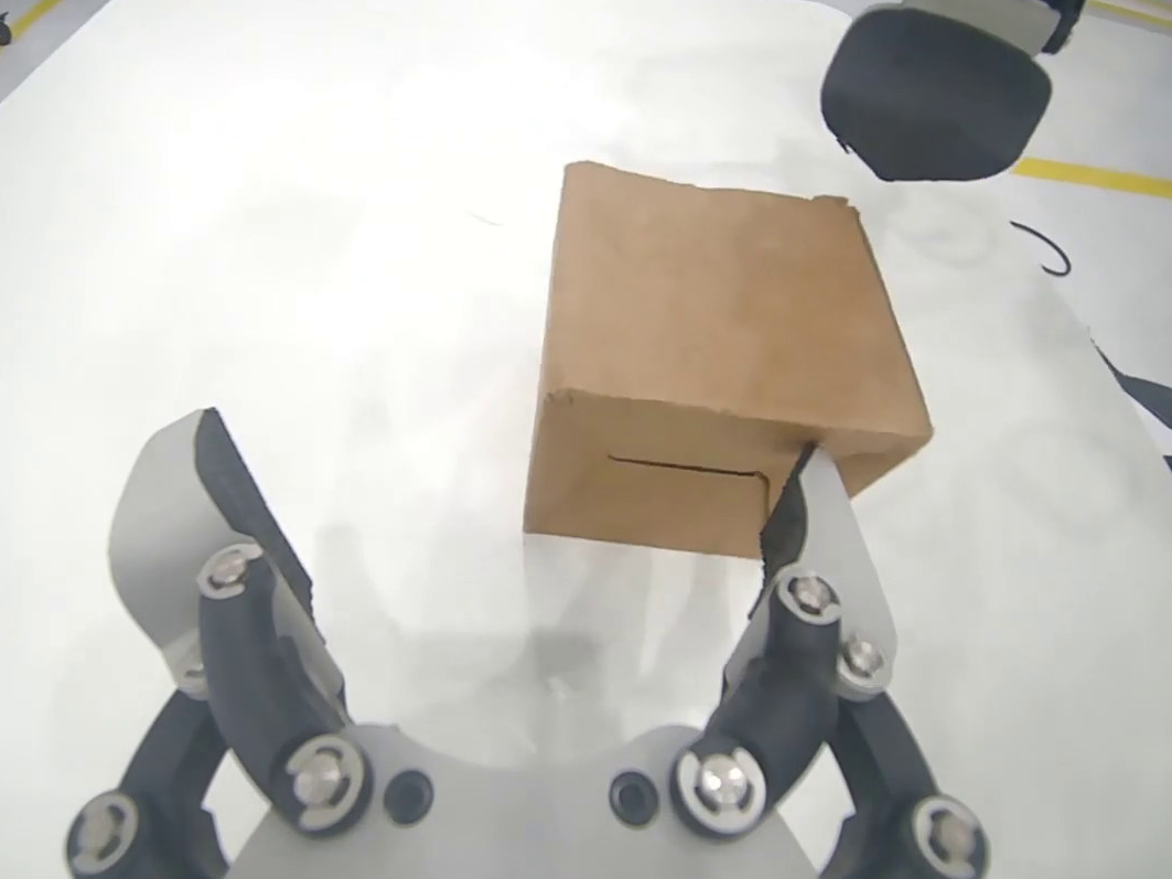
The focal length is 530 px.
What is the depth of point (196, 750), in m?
0.075
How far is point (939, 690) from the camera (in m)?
0.153
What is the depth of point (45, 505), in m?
0.164
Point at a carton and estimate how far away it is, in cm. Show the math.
Position in the image: (727, 332)
Endpoints: (544, 345), (922, 392)
Apparent size = √((922 − 544)² + (392 − 345)²) = 381 px
Physical size ≈ 8.0 cm
Depth = focal length × physical size ÷ apparent size = 530 × 8.0 ÷ 381 = 11.1 cm
